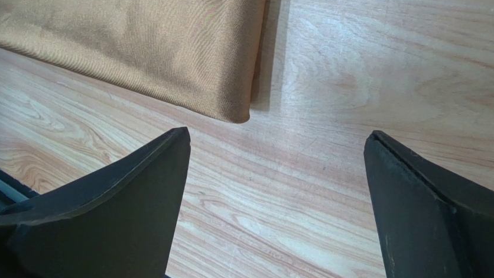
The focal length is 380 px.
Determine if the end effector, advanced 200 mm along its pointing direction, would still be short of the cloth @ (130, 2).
no
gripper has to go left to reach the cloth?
yes
